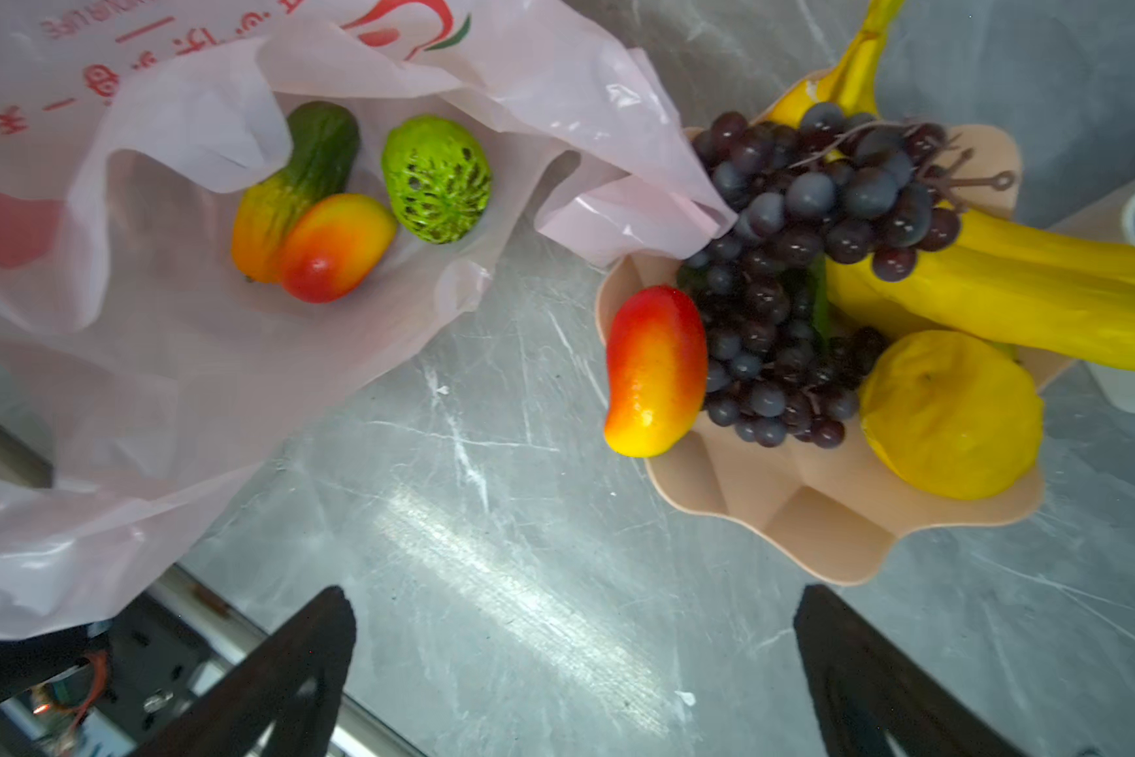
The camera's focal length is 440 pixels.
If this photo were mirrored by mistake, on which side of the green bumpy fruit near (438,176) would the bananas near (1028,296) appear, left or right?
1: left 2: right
1
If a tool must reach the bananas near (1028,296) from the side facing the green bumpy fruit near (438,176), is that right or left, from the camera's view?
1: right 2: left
2
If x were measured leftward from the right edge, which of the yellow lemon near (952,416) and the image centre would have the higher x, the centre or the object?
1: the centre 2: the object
1
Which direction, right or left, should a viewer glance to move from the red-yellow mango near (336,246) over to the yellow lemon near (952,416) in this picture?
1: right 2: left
1
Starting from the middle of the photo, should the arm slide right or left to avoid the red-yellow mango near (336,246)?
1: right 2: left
1
